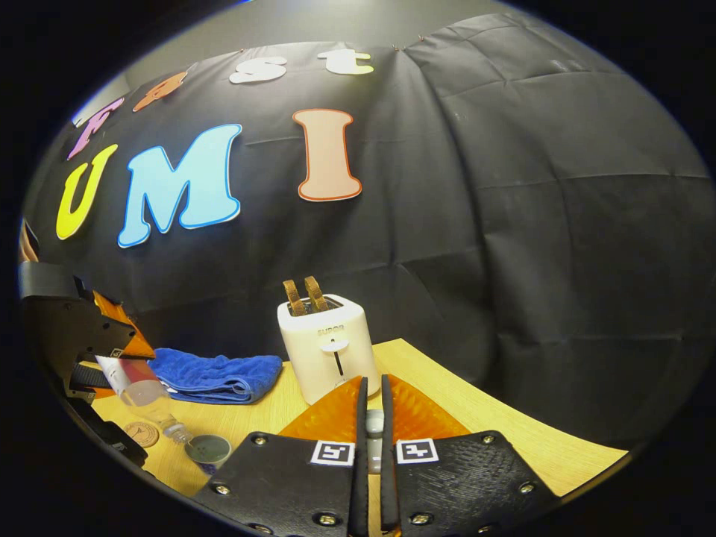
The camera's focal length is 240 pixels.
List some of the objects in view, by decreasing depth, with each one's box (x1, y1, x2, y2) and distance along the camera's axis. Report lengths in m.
- colorful letter cutout: [292, 109, 362, 201]; 0.527 m
- blue towel: [150, 348, 282, 404]; 0.336 m
- white toaster: [277, 294, 380, 405]; 0.291 m

